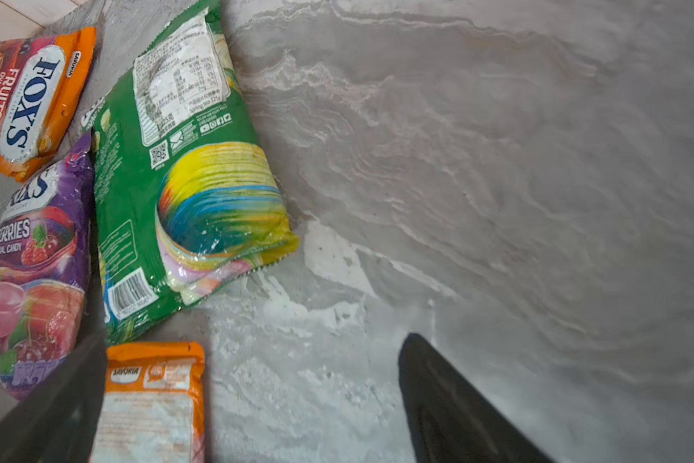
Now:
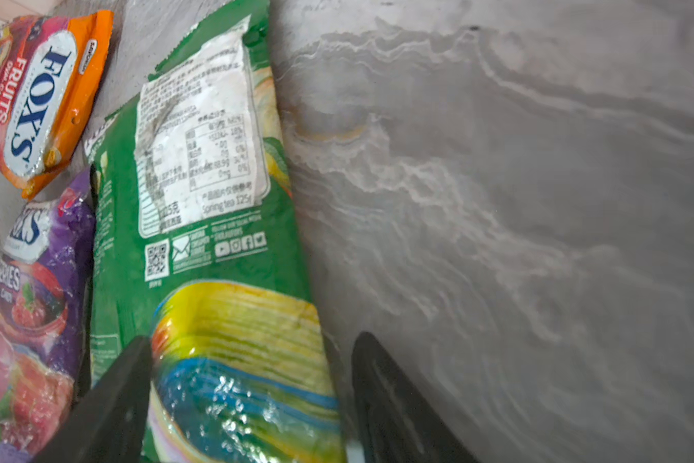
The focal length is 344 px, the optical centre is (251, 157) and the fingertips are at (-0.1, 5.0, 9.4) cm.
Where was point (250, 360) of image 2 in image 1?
[228, 180]
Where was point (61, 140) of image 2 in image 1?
[51, 129]
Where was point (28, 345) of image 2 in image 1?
[41, 276]
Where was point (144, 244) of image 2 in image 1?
[148, 149]
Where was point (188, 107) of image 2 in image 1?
[173, 59]
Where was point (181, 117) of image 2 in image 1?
[168, 66]
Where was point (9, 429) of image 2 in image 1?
[25, 349]
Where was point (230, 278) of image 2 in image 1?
[211, 142]
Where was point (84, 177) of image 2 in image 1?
[85, 139]
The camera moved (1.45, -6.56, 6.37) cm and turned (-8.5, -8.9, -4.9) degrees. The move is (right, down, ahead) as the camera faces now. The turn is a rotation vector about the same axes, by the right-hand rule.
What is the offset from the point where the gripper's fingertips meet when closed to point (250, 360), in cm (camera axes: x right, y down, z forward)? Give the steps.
Match in image 1: (228, 180)
Lens distortion: small
Without the rotation = (228, 180) rotated by (8.5, 8.9, 4.9) degrees = (282, 129)
Disparity in y = 129 − 360 = -231 px
Pixels from centre = 129 − 157 = -28 px
Depth = (focal length × move down − pixels from centre × move ahead) / disparity = (344 × (-6.56) − (-28) × 6.37) / (-231) = (-2256.64 − (-178.36)) / (-231) = -2078.28 / (-231) = 9.0 cm
Right of the camera ≈ 0.0 cm
Down from the camera ≈ 5.0 cm
Offset = (right, down, depth) − fingertips = (0.0, 5.0, 9.0) − (-0.1, 5.0, 9.4) = (0.1, 0.0, -0.4) cm
Between the fingers? yes
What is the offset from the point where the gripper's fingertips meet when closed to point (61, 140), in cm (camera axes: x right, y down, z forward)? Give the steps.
Match in image 1: (51, 129)
Lens distortion: small
Without the rotation = (51, 129) rotated by (8.5, 8.9, 4.9) degrees = (118, 66)
Disparity in y = 66 − 140 = -74 px
Pixels from centre = 66 − 157 = -91 px
Depth = (focal length × move down − pixels from centre × move ahead) / disparity = (344 × (-6.56) − (-91) × 6.37) / (-74) = (-2256.64 − (-579.67)) / (-74) = -1676.97 / (-74) = 22.7 cm
Right of the camera = (x − centre x) × depth / focal length = (61 − 251) × 22.7 / 344 = -12.5 cm
Down from the camera = (y − centre y) × depth / focal length = (140 − 157) × 22.7 / 344 = -1.1 cm
Offset = (right, down, depth) − fingertips = (-12.5, -1.1, 22.7) − (-0.1, 5.0, 9.4) = (-12.4, -6.1, 13.3) cm
Between the fingers? no
